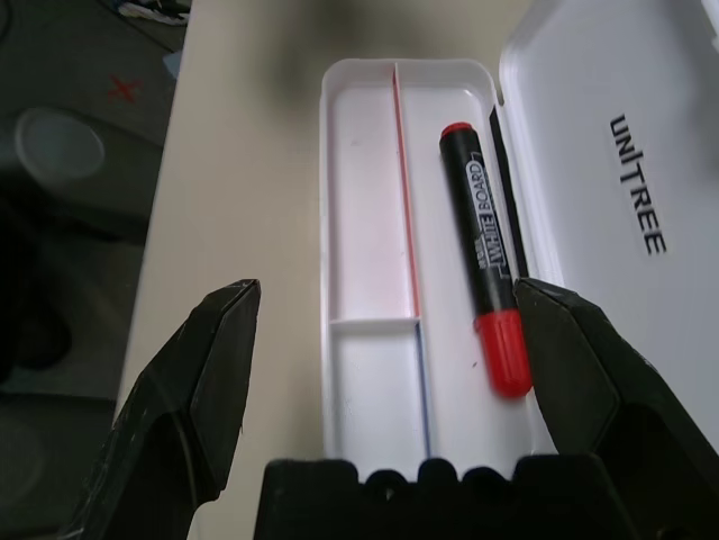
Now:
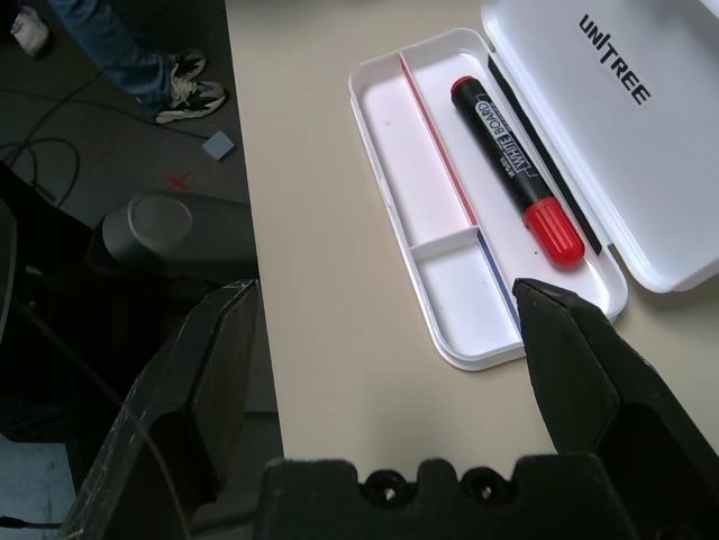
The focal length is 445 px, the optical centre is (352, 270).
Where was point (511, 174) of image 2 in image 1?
[481, 265]
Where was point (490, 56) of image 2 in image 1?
[495, 108]
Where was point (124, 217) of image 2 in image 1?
[11, 133]
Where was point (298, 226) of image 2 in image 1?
[207, 239]
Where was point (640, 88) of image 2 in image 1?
[657, 235]
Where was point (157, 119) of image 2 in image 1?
[120, 9]
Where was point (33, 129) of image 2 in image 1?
out of view
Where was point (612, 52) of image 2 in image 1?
[639, 176]
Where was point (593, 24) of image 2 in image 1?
[627, 131]
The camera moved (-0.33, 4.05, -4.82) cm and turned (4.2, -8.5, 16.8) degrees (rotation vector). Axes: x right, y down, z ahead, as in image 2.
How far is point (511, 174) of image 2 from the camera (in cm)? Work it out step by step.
Same point in image 1: (481, 265)
Lens distortion: small
With the camera's turn undone = (481, 265) rotated by (-4.2, 8.5, -16.8) degrees = (553, 249)
Disparity in y = 249 - 174 = 75 px
Pixels from centre = 249 - 270 = -21 px
Depth = (focal length * move down - pixels from centre * move ahead) / disparity = (445 * 4.05 - (-21) * (-4.82)) / 75 = (1802.25 - 101.22) / 75 = 1701.03 / 75 = 22.7 cm
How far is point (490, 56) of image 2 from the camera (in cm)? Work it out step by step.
Same point in image 1: (495, 108)
Lens distortion: small
With the camera's turn undone = (495, 108) rotated by (-4.2, 8.5, -16.8) degrees = (515, 92)
Disparity in y = 92 - 56 = 36 px
Pixels from centre = 92 - 270 = -178 px
Depth = (focal length * move down - pixels from centre * move ahead) / disparity = (445 * 4.05 - (-178) * (-4.82)) / 36 = (1802.25 - 857.96) / 36 = 944.29 / 36 = 26.2 cm
